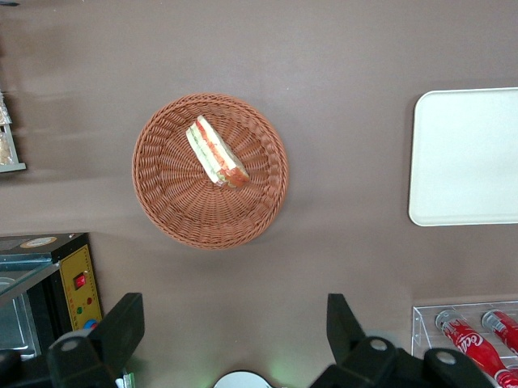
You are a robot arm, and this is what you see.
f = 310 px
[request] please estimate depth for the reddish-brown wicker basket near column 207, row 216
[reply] About 64.2 cm
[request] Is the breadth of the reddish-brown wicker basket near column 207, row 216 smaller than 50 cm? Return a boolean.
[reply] True
